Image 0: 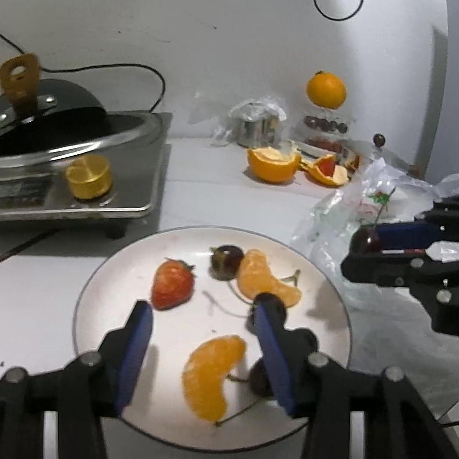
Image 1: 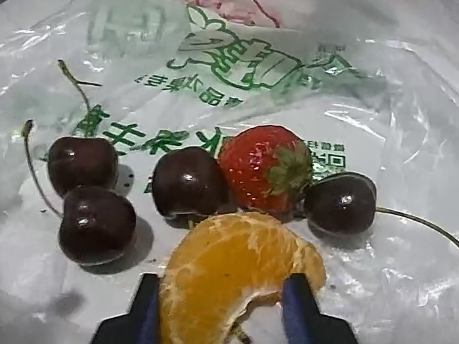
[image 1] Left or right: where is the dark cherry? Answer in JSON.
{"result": "left"}
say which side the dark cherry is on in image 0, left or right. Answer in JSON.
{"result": "right"}
